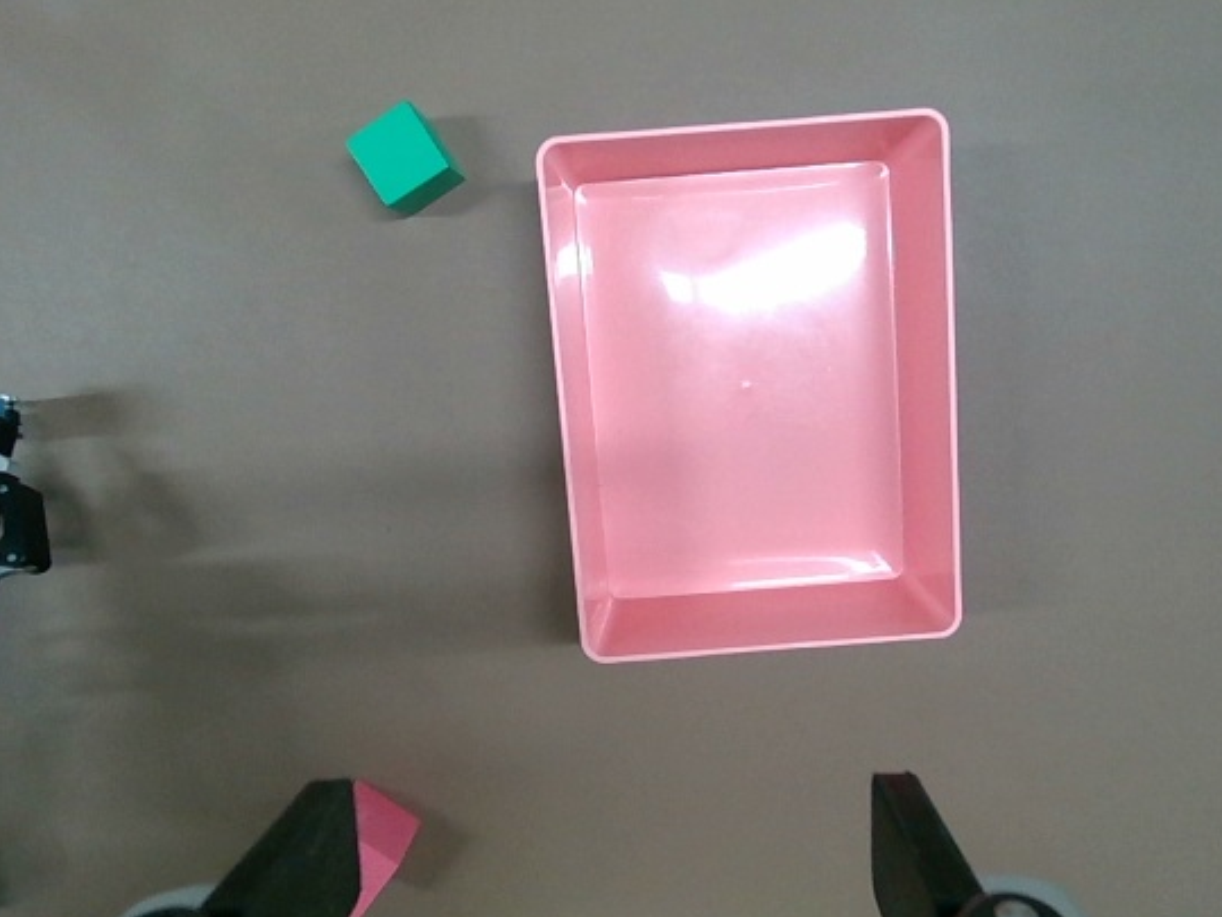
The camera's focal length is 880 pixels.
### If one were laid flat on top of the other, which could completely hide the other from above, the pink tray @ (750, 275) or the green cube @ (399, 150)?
the pink tray

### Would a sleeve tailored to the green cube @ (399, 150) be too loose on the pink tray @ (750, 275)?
no

